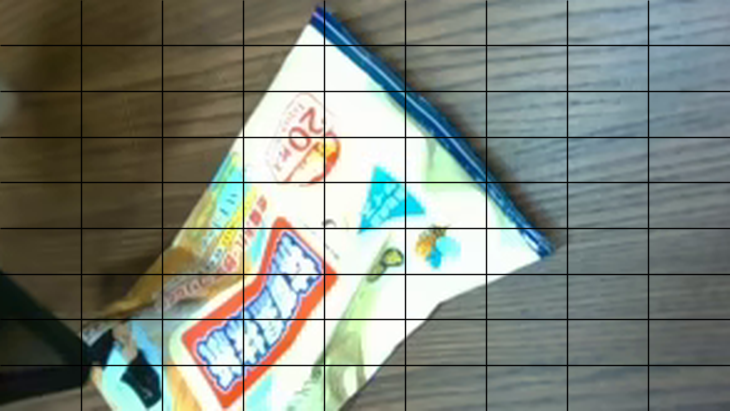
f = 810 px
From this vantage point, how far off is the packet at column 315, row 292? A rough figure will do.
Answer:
From the lens, the packet at column 315, row 292 is about 0.35 m away.
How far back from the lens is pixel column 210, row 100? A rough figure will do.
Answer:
In camera coordinates, pixel column 210, row 100 has a depth of 0.39 m.
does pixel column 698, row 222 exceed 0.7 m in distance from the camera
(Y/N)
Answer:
N
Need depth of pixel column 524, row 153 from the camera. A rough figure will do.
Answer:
The distance from the camera to pixel column 524, row 153 is 0.34 m.
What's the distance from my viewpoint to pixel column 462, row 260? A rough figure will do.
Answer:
The range from the camera to pixel column 462, row 260 is 0.35 m.
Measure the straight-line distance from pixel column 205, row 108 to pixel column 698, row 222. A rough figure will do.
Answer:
The segment joining pixel column 205, row 108 and pixel column 698, row 222 has a length of 0.22 m.
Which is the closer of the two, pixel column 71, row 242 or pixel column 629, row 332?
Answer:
For pixel column 71, row 242 versus pixel column 629, row 332, closer to the camera is pixel column 629, row 332.
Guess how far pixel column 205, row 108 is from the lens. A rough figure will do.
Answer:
Measured from the camera, pixel column 205, row 108 is 0.39 m away.
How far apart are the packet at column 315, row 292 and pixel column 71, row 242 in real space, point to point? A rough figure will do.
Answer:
The distance of the packet at column 315, row 292 from pixel column 71, row 242 is about 0.17 m.
